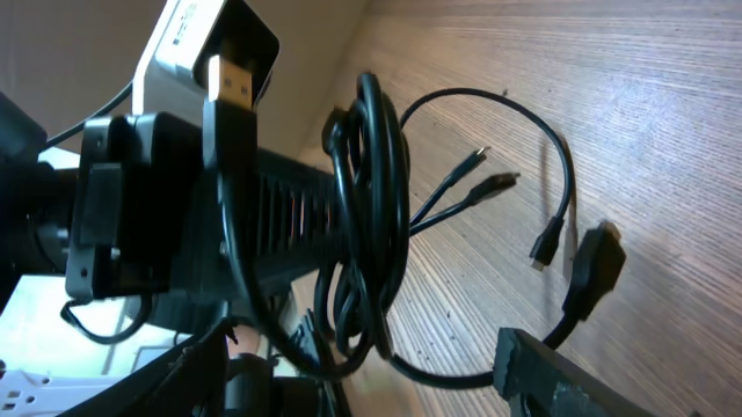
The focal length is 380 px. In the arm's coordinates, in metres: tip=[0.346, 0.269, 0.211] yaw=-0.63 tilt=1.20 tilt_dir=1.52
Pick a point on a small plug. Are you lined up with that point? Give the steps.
Small plug: pixel (547, 241)
Going straight down, the gripper lands at: (688, 375)
Gap right in the picture: about -0.060 m
Gap up in the picture: about 0.100 m
Picture right, in the arm's axes = (cos(yaw), sin(yaw)) = (cos(-0.63), sin(-0.63)) = (0.808, -0.589)
Picture up, in the arm's axes = (-sin(yaw), cos(yaw)) = (0.589, 0.808)
Move = gap right * picture right + gap up * picture up = -0.060 * (0.808, -0.589) + 0.100 * (0.589, 0.808) = (0.010, 0.116) m
Goal = tip + move = (0.346, 0.269) + (0.010, 0.116) = (0.356, 0.385) m
Length of the move = sqrt(0.010^2 + 0.116^2) = 0.116 m
Lined up (within 0.02 m)? 0.116 >= 0.02, so no
